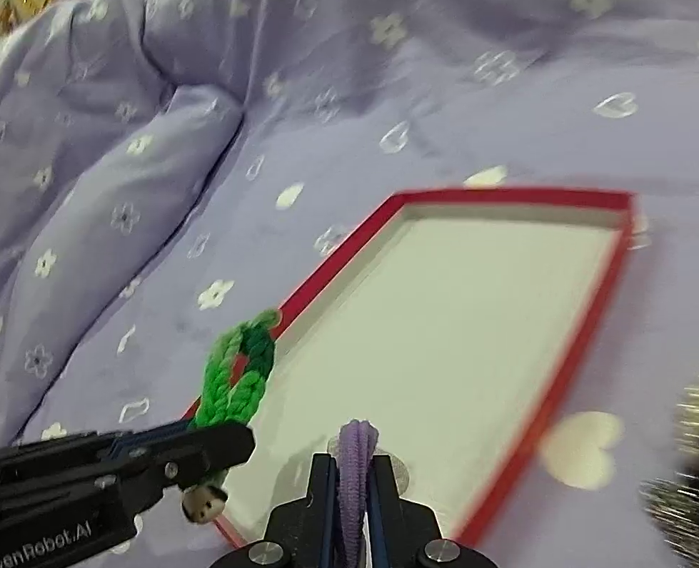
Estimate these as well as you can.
Can you measure the surface at column 445, row 475 to the surface at column 148, row 275? Use centimeters.
Going straight from the surface at column 445, row 475 to the surface at column 148, row 275 covers 55.5 cm.
Can you measure the surface at column 4, row 424 to the surface at column 462, row 102? Use centimeters.
Going straight from the surface at column 4, row 424 to the surface at column 462, row 102 covers 71.1 cm.
Can you measure the surface at column 460, row 517 to the surface at column 258, row 269? Use centimeters.
Going straight from the surface at column 460, row 517 to the surface at column 258, row 269 covers 33.0 cm.
What's the distance from my viewpoint to the surface at column 445, row 475? Use centimeters.
The estimated depth of the surface at column 445, row 475 from the camera is 18.9 cm.
Who's farther from the camera here, the surface at column 4, row 424 or the surface at column 531, row 26?
Between the surface at column 4, row 424 and the surface at column 531, row 26, the object deeper in the scene is the surface at column 4, row 424.
depth from camera for the surface at column 148, row 275
Use centimeters.
The camera is separated from the surface at column 148, row 275 by 61.0 cm.
I want to know how far the surface at column 258, row 269 is from the camera. Use centimeters.
The range from the camera to the surface at column 258, row 269 is 44.3 cm.
